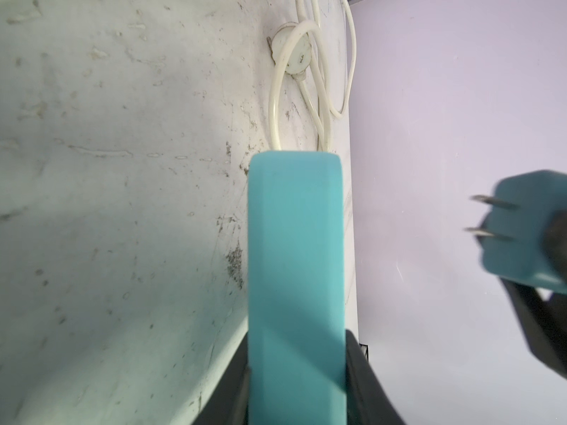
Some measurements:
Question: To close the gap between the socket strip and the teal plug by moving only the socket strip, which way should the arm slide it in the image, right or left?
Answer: right

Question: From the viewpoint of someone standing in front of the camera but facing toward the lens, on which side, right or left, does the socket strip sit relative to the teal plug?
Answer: right

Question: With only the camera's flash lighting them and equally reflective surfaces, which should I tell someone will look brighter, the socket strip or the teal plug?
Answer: the teal plug

